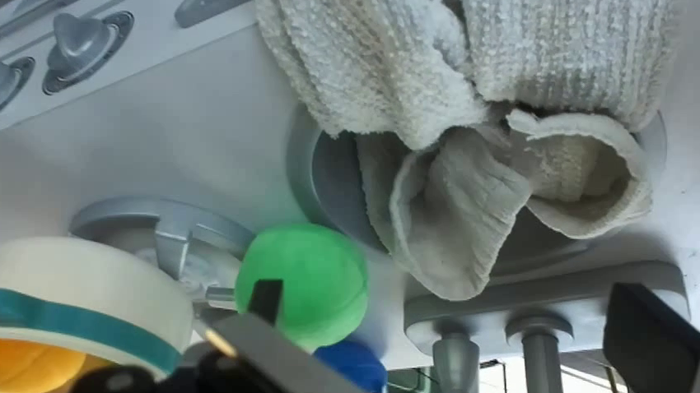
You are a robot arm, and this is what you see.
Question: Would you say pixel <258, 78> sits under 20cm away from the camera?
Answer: no

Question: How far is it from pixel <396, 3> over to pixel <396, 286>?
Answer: roughly 22.0cm

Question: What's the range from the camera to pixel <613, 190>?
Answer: roughly 24.5cm

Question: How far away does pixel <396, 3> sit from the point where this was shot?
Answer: roughly 19.1cm

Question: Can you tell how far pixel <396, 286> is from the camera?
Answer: roughly 37.7cm

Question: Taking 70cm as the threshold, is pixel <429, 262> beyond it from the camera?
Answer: no

